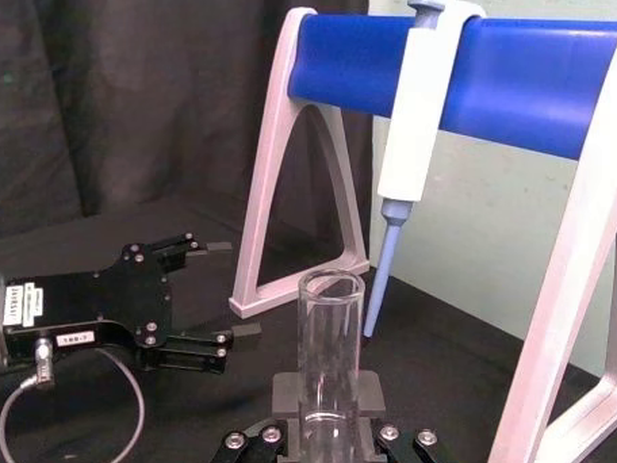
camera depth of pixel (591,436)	35.9 cm
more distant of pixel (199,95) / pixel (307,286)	pixel (199,95)
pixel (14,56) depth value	60.9 cm
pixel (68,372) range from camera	42.6 cm
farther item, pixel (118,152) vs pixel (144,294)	pixel (118,152)
